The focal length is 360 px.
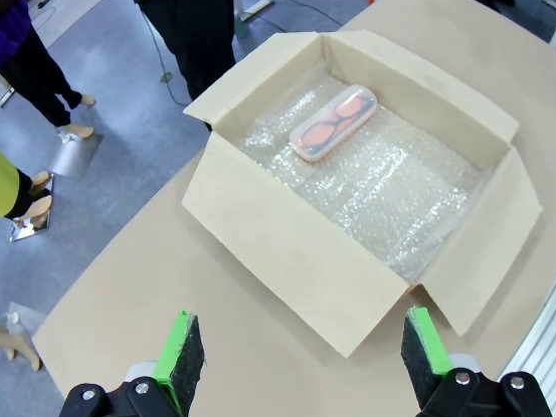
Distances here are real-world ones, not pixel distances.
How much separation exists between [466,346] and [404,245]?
0.170 m

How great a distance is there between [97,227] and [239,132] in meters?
1.405

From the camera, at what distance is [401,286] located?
1.271 ft

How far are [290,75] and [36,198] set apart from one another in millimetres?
1749

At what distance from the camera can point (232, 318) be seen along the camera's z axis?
1.652 feet

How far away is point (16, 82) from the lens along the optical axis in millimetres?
1391

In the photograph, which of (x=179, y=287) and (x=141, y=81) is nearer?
(x=179, y=287)

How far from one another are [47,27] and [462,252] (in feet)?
12.052

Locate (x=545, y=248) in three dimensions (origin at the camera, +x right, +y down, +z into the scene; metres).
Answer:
(0.419, 0.060, 0.461)

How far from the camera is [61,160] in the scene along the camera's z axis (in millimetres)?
1911

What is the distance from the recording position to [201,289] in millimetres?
527

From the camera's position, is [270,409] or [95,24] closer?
[270,409]

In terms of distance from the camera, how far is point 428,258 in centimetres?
46.4

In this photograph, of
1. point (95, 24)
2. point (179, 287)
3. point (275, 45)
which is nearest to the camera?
point (179, 287)

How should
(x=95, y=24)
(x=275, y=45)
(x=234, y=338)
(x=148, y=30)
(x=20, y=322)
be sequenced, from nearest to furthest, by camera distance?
(x=234, y=338) < (x=275, y=45) < (x=20, y=322) < (x=148, y=30) < (x=95, y=24)

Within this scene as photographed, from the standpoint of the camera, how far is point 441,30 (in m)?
0.659

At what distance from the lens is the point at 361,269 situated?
0.412 metres

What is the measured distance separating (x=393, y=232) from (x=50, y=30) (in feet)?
11.367

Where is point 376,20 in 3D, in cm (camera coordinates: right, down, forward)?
(20.9, -40.6, 69.4)

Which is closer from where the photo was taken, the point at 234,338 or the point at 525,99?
the point at 234,338

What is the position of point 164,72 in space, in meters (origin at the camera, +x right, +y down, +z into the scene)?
(-0.688, -0.822, 2.034)

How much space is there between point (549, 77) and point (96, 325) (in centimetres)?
98.7

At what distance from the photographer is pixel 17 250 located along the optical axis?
67.81 inches
